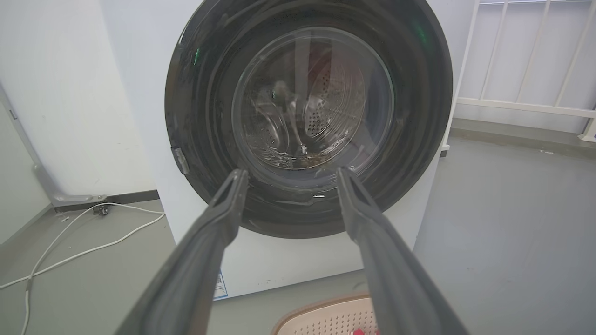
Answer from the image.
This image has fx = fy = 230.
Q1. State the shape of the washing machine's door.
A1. The washing machine's door is round.

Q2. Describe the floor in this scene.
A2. The floor is smooth, plain and grey.

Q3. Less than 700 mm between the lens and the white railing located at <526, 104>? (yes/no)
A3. No.

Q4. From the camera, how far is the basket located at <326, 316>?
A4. Roughly 457 mm.

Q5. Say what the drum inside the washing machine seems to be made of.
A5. The drum seems to be made of metal with small holes in it.

